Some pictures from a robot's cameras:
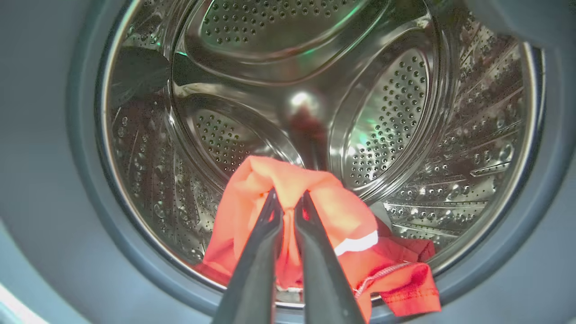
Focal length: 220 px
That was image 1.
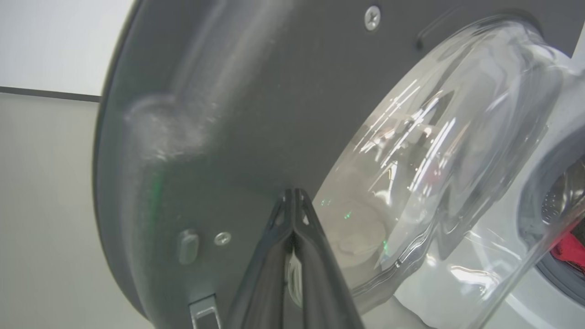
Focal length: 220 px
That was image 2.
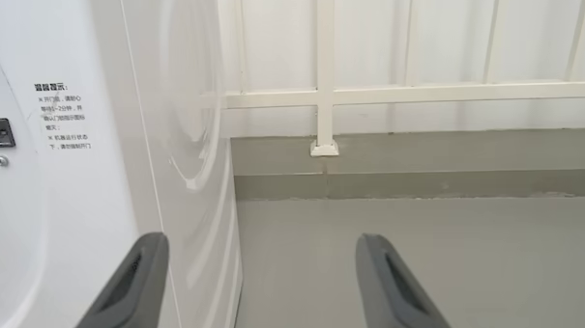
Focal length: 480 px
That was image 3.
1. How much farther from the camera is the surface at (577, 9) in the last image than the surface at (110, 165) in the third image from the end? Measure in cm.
97.8 cm.
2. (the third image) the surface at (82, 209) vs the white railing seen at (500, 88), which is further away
The white railing seen at (500, 88).
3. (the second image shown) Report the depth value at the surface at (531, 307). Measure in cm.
33.2 cm.
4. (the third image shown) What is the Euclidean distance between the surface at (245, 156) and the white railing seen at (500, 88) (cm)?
60.7 cm.
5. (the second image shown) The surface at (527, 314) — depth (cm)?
33.1 cm.
